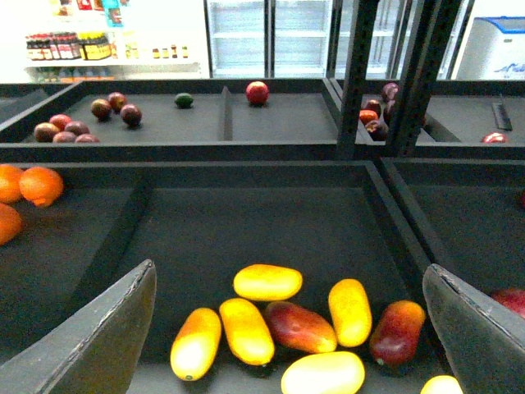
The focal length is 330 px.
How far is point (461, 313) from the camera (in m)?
0.083
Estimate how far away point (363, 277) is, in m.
0.639
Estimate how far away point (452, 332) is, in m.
0.087
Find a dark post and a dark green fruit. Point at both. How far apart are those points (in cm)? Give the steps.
Dark post: pixel (361, 74), depth ~ 78.6 cm
Dark green fruit: pixel (184, 100), depth ~ 146.9 cm
Gap in the image plane ~ 60.7 cm
Depth gap = 146.9 - 78.6 = 68.3 cm
Distance = sqrt(gap in the image plane**2 + depth gap**2) = sqrt(60.7**2 + 68.3**2) = 91.4 cm
